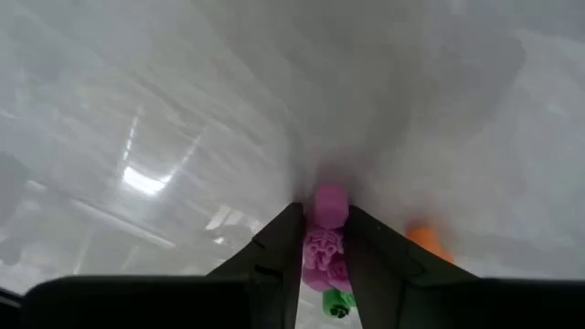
How far away from the viewer does the point at [203, 260] sit? (Unit: cm) Round it. Don't use digits.
Answer: twelve centimetres
Does the camera see the point at [518, 252] at a greater distance than the point at [58, 24]? (yes/no)
Answer: yes
Distance of the point at [186, 108] from camera < 20 centimetres? (yes/no)
Answer: yes
Along the viewing direction, how far away is the point at [541, 184]? (Unit: cm) Round it. Don't use digits.
Answer: nine centimetres
For this image, determine the depth of the point at [456, 125]. (Unit: cm) Round it. Don't use digits.
Answer: eight centimetres
4 centimetres: is the point at [410, 211] farther than that from the camera? (yes/no)
Answer: yes
